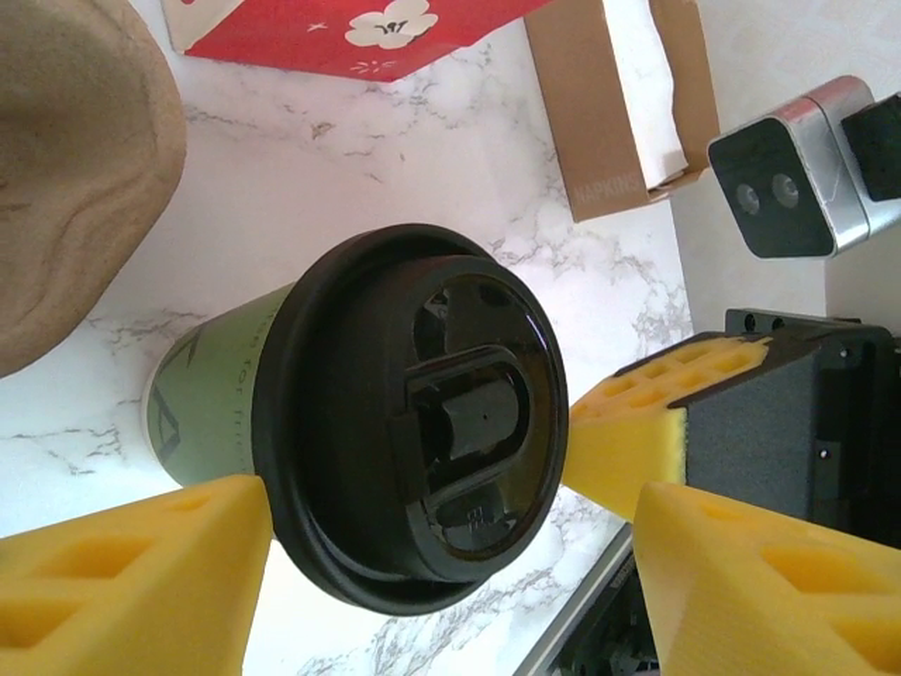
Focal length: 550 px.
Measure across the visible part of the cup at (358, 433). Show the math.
Physical span ≈ 7.4 cm
Endpoints: (280, 539), (491, 256)
Apparent span = √((491 − 280)² + (539 − 256)²) = 353 px
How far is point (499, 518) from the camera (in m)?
0.124
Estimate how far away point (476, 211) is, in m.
0.323
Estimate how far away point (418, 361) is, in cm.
10.7
